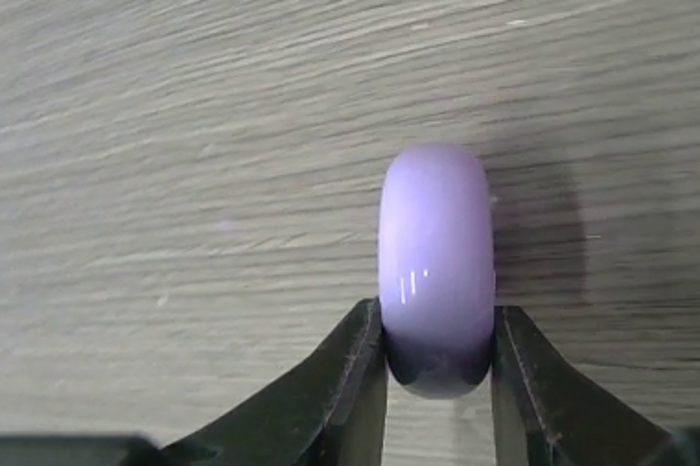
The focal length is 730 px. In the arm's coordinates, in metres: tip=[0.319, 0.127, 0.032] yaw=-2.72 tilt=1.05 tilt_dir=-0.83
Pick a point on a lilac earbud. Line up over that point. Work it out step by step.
Lilac earbud: at (433, 214)
Going straight down, the gripper lands at: (484, 317)
Gap right in the picture ~ 0.013 m, after correcting for the viewing angle (in raw pixels, the point is left of the landing spot)
Gap up in the picture ~ 0.019 m
Picture right, in the arm's axes = (cos(yaw), sin(yaw)) = (cos(-2.72), sin(-2.72)) = (-0.912, -0.409)
Picture up, in the arm's axes = (-sin(yaw), cos(yaw)) = (0.409, -0.912)
Move = gap right * picture right + gap up * picture up = 0.013 * (-0.912, -0.409) + 0.019 * (0.409, -0.912) = (-0.004, -0.023) m
Goal = tip + move = (0.319, 0.127) + (-0.004, -0.023) = (0.315, 0.104) m
Length of the move = sqrt((-0.004)**2 + (-0.023)**2) = 0.023 m
Lined up to begin with (within 0.02 m)? 0.023 >= 0.02, so no
